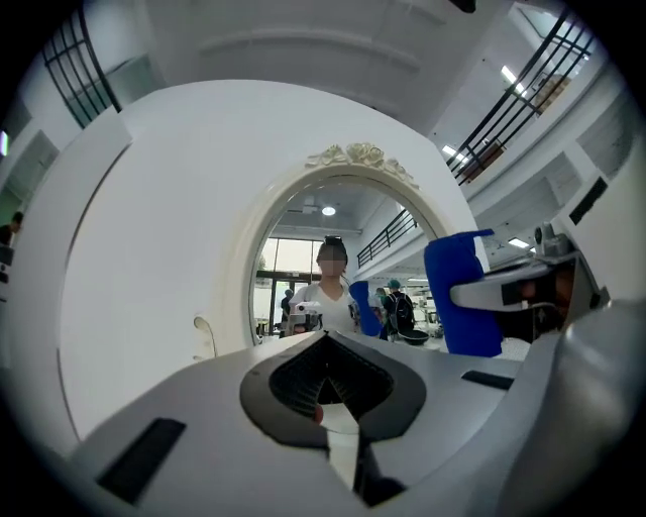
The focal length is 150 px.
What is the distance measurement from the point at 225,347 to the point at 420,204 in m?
0.508

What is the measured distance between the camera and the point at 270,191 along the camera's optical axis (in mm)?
274

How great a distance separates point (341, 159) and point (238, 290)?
35.3 centimetres

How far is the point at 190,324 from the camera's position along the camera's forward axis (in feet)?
0.593

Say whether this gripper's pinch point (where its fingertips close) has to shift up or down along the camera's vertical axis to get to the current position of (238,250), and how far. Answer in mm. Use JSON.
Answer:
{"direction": "up", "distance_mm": 64}

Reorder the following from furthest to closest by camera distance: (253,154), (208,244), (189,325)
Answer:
(253,154) → (208,244) → (189,325)

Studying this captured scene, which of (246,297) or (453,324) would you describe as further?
(246,297)

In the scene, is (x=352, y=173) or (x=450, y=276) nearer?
(x=450, y=276)

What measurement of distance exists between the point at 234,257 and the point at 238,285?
45mm

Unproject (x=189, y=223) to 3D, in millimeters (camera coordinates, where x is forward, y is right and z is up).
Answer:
(229, -256, 64)

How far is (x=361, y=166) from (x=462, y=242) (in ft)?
1.013

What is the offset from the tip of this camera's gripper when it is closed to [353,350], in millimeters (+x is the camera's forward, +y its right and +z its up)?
(-33, 8, 1)

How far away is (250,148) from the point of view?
0.316 metres

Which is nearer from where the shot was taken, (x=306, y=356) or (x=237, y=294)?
(x=306, y=356)

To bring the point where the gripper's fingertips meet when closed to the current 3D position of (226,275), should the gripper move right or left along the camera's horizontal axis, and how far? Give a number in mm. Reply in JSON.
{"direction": "left", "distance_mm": 162}

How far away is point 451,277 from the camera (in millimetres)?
131

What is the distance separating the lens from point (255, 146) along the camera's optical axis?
32.1 cm

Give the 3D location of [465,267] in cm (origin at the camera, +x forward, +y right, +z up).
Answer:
(12.1, 14.2, -1.0)

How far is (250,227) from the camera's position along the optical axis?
24.4 cm

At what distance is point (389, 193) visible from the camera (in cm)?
38.6

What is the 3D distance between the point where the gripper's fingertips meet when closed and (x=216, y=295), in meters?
0.198

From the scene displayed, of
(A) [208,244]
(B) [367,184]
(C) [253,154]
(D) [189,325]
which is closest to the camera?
(D) [189,325]

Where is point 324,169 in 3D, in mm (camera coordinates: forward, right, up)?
(321, 0, 202)

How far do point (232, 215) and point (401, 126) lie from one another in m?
0.885

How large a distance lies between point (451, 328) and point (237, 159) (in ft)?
1.629

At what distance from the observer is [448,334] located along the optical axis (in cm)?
13.0

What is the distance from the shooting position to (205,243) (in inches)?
8.85
